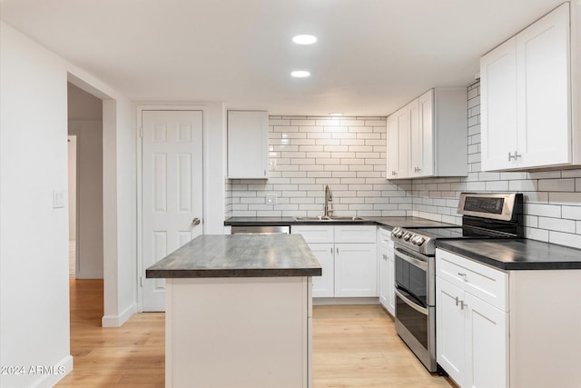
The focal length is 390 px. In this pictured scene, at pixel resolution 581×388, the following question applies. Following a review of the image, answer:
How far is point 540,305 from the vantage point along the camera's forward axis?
1874 millimetres

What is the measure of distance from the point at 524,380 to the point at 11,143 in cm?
296

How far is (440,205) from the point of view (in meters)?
4.02

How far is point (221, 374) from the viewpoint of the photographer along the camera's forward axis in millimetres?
1845

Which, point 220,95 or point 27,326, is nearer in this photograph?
point 27,326

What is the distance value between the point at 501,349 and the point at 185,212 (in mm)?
3137

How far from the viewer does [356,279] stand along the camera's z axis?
4.26m

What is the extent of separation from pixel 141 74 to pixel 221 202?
1.52 m

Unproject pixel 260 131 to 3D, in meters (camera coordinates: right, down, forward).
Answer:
(-0.35, -0.72, 4.45)

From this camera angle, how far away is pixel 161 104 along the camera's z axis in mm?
4078

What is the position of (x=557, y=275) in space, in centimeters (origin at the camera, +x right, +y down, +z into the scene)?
(129, 40, 188)

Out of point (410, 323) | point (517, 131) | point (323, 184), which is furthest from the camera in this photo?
point (323, 184)

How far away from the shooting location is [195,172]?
13.5 feet

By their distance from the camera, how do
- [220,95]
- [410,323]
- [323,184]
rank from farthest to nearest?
[323,184], [220,95], [410,323]

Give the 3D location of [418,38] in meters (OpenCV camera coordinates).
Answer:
(0.78, -0.95, 2.37)

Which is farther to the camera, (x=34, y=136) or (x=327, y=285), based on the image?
(x=327, y=285)

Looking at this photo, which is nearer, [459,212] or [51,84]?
[51,84]

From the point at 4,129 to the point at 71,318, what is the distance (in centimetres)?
250

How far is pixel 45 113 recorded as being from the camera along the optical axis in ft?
8.26

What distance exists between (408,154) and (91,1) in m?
3.21

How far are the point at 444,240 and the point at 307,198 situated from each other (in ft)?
7.93

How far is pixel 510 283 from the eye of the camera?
185 centimetres

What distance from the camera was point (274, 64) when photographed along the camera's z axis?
2.85m
